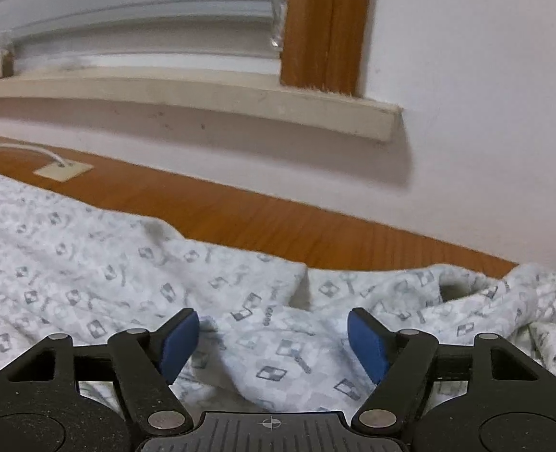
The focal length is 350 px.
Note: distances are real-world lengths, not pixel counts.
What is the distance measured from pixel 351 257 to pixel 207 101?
0.202 meters

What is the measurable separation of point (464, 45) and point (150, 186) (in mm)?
346

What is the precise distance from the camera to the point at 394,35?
280 millimetres

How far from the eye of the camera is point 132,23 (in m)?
0.428

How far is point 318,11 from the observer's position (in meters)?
0.284

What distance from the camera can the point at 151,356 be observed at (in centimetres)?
8.5

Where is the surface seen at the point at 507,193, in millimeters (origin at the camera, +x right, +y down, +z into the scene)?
(231, -33, 303)

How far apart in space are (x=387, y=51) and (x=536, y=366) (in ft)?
0.983

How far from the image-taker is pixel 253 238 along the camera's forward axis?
11.70 inches

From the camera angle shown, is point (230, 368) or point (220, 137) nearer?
point (230, 368)

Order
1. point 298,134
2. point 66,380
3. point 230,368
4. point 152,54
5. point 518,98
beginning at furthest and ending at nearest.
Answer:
point 152,54 → point 298,134 → point 518,98 → point 230,368 → point 66,380

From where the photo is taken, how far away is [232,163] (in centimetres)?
39.7

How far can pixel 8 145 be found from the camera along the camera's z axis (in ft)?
1.415

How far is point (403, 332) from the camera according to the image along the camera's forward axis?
94 mm

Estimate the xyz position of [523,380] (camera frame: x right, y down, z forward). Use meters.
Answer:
(0.059, 0.037, 0.064)

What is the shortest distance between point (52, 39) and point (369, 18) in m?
0.557

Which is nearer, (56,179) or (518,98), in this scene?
(518,98)

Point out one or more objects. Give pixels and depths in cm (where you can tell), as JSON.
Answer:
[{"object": "wooden table", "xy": [266, 216], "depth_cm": 33.0}, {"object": "window sill", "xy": [170, 91]}, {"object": "small jar", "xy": [2, 53], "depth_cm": 41.5}]
